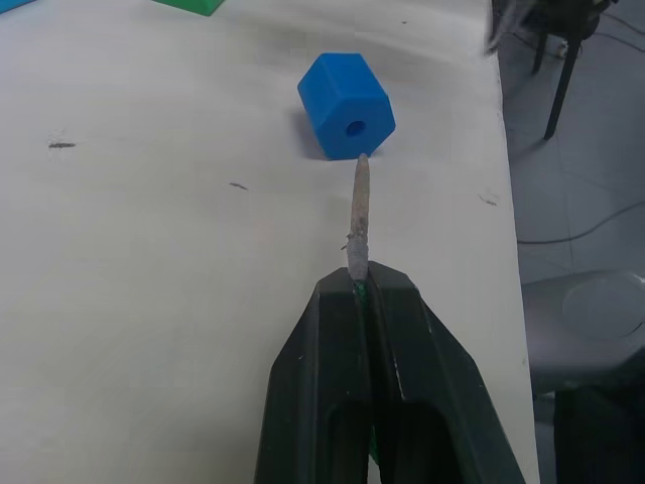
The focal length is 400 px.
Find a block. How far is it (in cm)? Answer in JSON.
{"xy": [348, 108], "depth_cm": 14.0}
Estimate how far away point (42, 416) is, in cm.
9.0
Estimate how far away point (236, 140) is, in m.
0.154
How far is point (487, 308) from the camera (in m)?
0.131
